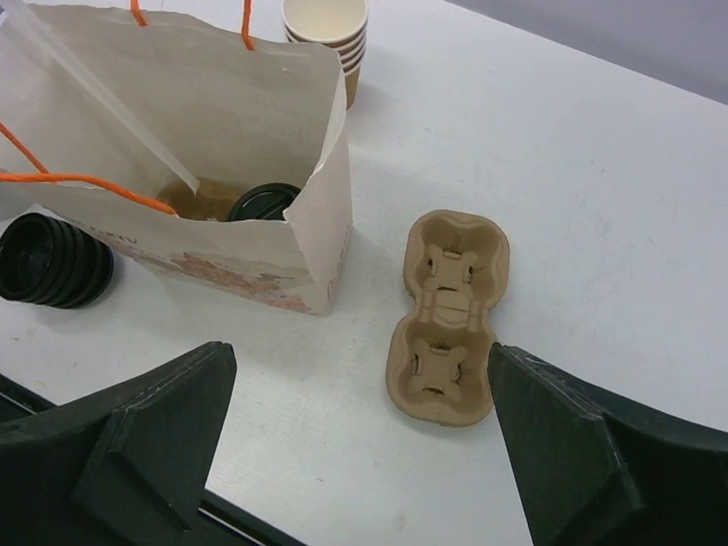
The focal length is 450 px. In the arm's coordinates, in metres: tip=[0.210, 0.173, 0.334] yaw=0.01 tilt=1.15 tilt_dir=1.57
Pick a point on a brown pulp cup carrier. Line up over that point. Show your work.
Brown pulp cup carrier: at (447, 319)
Going straight down, the gripper lands at: (353, 377)
Error right in the image ~ 0.090 m
Error up in the image ~ 0.051 m
Image right, in the arm's axes = (cos(yaw), sin(yaw)) = (cos(0.01), sin(0.01)) = (1.000, 0.010)
Image up, in the arm's axes = (-sin(yaw), cos(yaw)) = (-0.010, 1.000)
Move = error right * image right + error up * image up = 0.090 * (1.000, 0.010) + 0.051 * (-0.010, 1.000) = (0.089, 0.052) m
Target = tip + move = (0.210, 0.173) + (0.089, 0.052) = (0.299, 0.225) m
Length of the move = sqrt(0.089**2 + 0.052**2) = 0.103 m
Lined up to begin with (within 0.02 m)? 0.103 >= 0.02, so no
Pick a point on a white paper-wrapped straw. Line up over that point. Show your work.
White paper-wrapped straw: at (108, 102)
Going straight down, the gripper lands at: (353, 377)
Error right in the image ~ -0.197 m
Error up in the image ~ 0.204 m
Image right, in the arm's axes = (cos(yaw), sin(yaw)) = (cos(0.01), sin(0.01)) = (1.000, 0.010)
Image up, in the arm's axes = (-sin(yaw), cos(yaw)) = (-0.010, 1.000)
Move = error right * image right + error up * image up = -0.197 * (1.000, 0.010) + 0.204 * (-0.010, 1.000) = (-0.199, 0.202) m
Target = tip + move = (0.210, 0.173) + (-0.199, 0.202) = (0.011, 0.375) m
Length of the move = sqrt((-0.199)**2 + 0.202**2) = 0.284 m
Lined up to begin with (within 0.02 m)? 0.284 >= 0.02, so no
